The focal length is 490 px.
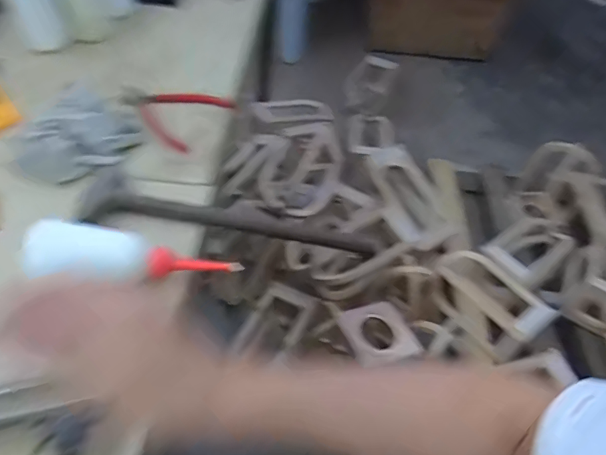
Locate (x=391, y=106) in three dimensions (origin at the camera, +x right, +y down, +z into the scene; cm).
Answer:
(36.9, -50.2, 204.9)

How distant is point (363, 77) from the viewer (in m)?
1.924

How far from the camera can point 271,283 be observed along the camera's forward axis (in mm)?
1159

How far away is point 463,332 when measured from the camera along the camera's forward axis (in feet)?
3.742

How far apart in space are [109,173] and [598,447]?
514mm

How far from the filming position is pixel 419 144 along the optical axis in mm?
2080

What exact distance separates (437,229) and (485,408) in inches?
36.08

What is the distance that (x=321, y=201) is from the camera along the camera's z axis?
1410 mm

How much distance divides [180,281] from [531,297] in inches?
33.95

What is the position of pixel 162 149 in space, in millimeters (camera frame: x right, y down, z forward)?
(-170, -94, 596)

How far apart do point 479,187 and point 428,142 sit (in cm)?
65.5

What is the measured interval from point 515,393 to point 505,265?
2.764 feet

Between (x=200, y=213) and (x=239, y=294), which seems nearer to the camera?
(x=200, y=213)

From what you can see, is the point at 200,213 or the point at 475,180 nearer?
the point at 200,213

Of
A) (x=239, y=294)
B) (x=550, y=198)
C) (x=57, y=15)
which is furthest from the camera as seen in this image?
(x=550, y=198)

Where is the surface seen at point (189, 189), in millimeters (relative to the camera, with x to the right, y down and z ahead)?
(-130, -44, 564)

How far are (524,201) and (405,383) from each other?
3.889ft

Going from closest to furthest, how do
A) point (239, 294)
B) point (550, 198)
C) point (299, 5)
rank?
point (239, 294) → point (550, 198) → point (299, 5)

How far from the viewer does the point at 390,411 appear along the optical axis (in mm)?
321

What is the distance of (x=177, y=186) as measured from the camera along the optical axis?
1.855ft

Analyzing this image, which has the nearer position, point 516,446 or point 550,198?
point 516,446

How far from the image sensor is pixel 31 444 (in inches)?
14.65

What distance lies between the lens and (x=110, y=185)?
0.556m
